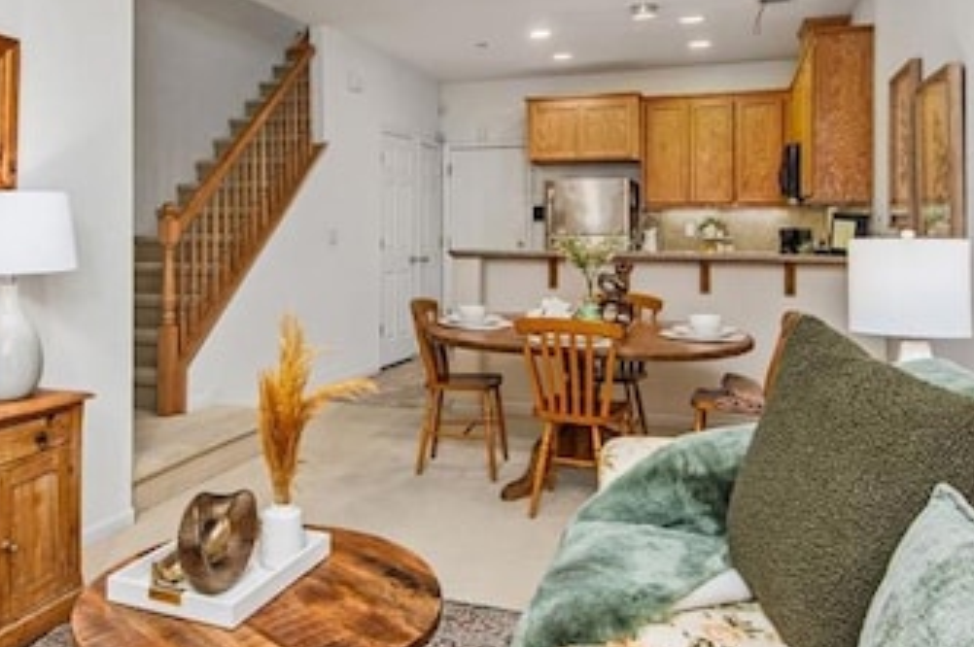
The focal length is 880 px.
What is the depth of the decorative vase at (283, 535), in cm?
182.2
